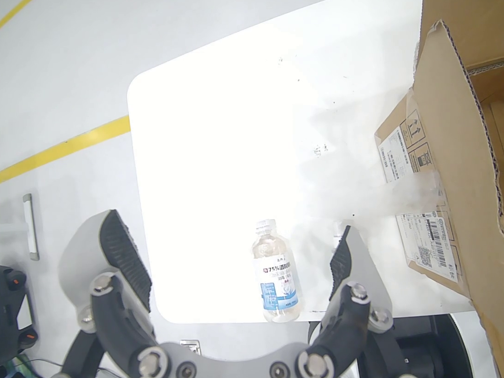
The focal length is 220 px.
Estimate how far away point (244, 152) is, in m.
0.45
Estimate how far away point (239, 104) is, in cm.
44.7
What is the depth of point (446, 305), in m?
0.34
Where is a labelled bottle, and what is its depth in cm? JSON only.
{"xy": [274, 272], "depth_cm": 37.0}
